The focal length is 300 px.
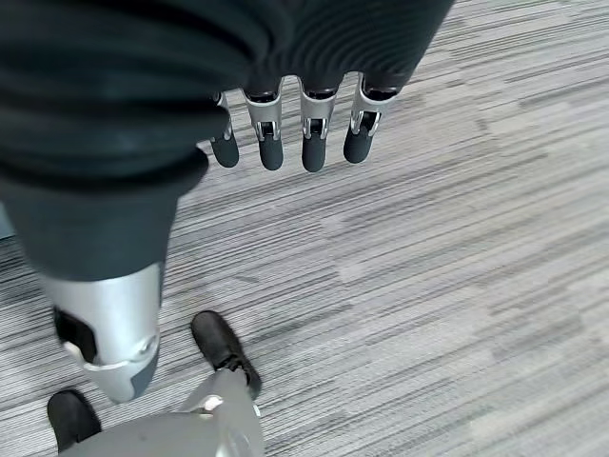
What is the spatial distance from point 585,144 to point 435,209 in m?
0.388

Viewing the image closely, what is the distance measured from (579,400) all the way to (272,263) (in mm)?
629

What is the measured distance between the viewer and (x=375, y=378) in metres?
0.542

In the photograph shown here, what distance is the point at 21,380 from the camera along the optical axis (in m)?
0.500

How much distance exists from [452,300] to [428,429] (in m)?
0.233

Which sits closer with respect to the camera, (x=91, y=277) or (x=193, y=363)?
(x=91, y=277)

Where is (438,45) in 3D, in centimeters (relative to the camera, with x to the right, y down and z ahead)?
(32.7, -43.4, 66.1)

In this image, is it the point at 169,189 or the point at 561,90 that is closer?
the point at 169,189

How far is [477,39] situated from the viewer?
66.8 centimetres

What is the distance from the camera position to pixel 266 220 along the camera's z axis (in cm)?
57.8

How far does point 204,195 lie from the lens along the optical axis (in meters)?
0.576

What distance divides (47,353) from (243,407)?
42.8 centimetres

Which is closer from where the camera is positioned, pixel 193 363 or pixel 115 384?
pixel 115 384

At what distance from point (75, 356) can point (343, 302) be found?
0.505m

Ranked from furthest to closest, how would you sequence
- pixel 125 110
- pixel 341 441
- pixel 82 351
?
pixel 341 441, pixel 82 351, pixel 125 110

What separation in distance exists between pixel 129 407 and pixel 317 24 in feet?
2.023

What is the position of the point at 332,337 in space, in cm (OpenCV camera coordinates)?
(7.9, 17.5, 55.3)

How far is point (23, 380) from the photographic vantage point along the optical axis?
50.1 cm

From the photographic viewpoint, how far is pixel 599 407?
55.0 centimetres

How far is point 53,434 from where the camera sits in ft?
1.611

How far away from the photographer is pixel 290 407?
52.4cm

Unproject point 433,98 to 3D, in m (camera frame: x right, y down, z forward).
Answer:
(0.304, -0.305, 0.637)

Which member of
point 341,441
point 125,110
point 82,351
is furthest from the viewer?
point 341,441
